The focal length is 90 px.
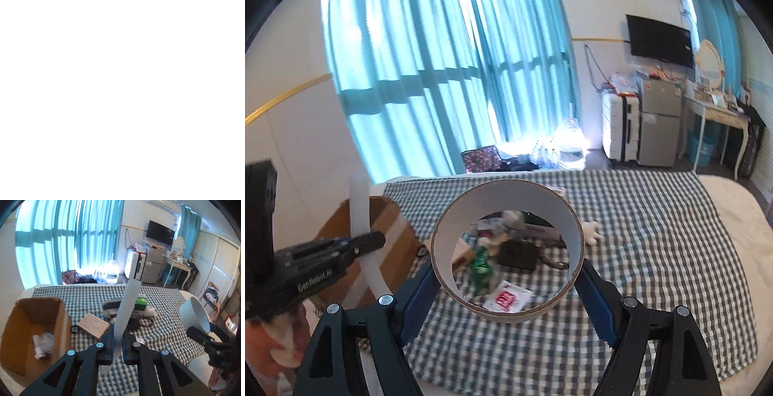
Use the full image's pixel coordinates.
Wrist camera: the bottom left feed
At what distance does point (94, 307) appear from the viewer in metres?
0.404

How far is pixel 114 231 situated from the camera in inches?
57.51

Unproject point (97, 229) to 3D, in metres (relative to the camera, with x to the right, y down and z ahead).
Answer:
(-0.384, -1.465, 1.381)

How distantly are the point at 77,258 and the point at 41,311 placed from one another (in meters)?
1.851

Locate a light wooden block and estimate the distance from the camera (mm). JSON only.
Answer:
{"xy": [94, 325], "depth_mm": 312}

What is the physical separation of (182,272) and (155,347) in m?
2.443

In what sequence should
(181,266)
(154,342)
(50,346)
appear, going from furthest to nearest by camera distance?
1. (181,266)
2. (154,342)
3. (50,346)

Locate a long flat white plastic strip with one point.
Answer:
(126, 308)

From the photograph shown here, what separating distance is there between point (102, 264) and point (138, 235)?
1.025 m

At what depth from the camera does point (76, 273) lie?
1534 mm

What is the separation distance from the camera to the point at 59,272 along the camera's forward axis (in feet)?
3.526

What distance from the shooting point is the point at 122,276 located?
194.7 cm

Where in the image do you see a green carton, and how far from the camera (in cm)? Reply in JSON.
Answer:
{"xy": [140, 303], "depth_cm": 36.1}

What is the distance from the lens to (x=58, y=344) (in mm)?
157

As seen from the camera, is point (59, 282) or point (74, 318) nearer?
point (74, 318)

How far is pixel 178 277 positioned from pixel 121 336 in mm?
2716

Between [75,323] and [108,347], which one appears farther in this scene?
[75,323]

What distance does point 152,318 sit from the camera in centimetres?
39.9

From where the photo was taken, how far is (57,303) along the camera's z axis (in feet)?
0.739

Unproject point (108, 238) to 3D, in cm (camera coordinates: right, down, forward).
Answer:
(-16.0, -131.6, 155.4)
